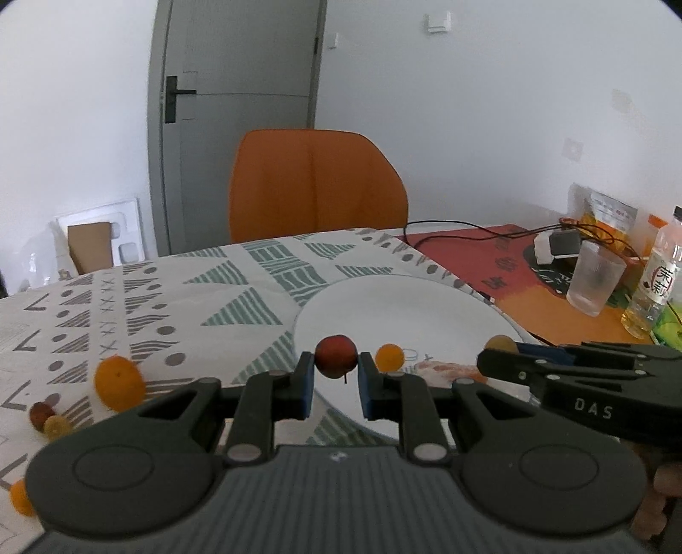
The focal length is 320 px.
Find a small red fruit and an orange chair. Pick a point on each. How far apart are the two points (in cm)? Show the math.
Small red fruit: at (336, 356), depth ≈ 15.2 cm
Orange chair: at (316, 188), depth ≈ 77.2 cm
Offset in the image plane ≈ 28.4 cm
Depth offset = 77.2 - 15.2 = 62.0 cm
Straight-line distance = √(offset in the image plane² + depth offset²) = √(28.4² + 62.0²) = 68.2 cm
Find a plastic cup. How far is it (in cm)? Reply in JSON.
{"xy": [595, 284], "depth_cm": 37.8}
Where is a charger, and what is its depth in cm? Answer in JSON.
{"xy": [559, 247], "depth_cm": 51.2}
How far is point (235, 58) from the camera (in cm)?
120.4
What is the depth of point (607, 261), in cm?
34.8
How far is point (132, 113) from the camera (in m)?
1.084
